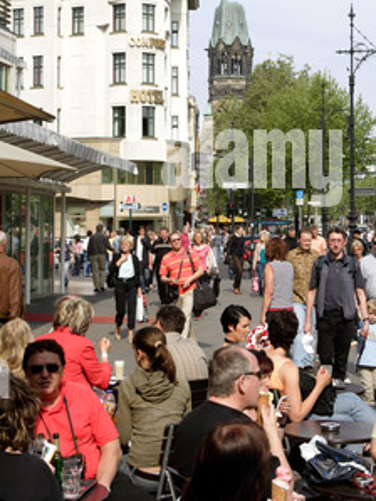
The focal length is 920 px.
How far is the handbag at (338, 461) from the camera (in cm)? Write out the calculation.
Endpoints: (299, 446), (369, 480)
Real size ≈ 40.6 cm
Size in pixels = √((369 − 299)² + (480 − 446)²) = 78 px
Distance from the camera = focal length × real size / size in pixels = 920 × 40.6 / 78 = 478.9 cm
